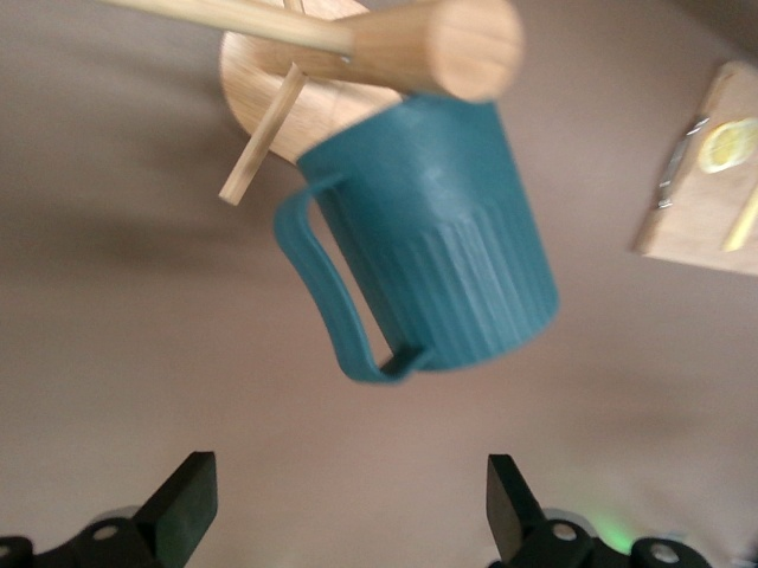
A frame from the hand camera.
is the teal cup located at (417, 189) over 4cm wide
Yes.
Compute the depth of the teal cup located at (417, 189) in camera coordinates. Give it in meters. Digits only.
0.153
